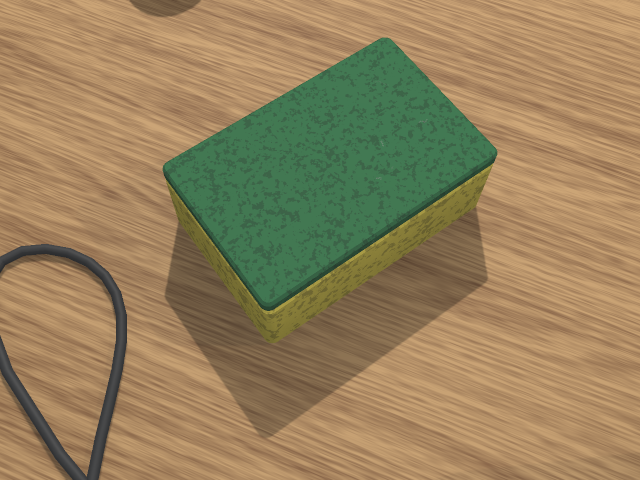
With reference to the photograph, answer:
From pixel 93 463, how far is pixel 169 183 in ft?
0.324

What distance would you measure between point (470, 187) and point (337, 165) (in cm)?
5.1

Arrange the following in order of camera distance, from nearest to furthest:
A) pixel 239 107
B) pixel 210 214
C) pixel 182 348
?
pixel 210 214 < pixel 182 348 < pixel 239 107

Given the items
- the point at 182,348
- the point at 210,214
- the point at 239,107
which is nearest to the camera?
the point at 210,214

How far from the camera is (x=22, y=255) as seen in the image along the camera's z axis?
0.988 ft

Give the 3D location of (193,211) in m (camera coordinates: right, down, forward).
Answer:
(-0.043, -0.010, 0.268)

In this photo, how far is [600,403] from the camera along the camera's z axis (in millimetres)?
282

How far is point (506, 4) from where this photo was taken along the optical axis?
363 mm

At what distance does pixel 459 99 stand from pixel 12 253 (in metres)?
0.193

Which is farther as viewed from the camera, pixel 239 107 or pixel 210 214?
pixel 239 107

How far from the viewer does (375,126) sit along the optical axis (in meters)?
0.284

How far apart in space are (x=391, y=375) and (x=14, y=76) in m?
0.205

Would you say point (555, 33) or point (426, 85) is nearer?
point (426, 85)

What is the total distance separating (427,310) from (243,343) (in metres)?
0.070

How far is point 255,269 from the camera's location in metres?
0.259

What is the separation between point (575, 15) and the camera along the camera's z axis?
0.361 meters

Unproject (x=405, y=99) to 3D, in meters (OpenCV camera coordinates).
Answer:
(0.031, -0.052, 0.289)

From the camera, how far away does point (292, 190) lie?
27.2cm

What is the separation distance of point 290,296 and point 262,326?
0.96 inches

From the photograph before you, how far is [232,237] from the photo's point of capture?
0.264m

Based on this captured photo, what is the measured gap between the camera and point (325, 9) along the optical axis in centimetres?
35.9

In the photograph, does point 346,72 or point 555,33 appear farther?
point 555,33

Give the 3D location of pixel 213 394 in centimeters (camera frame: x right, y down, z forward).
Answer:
(-3.8, 5.5, 28.1)
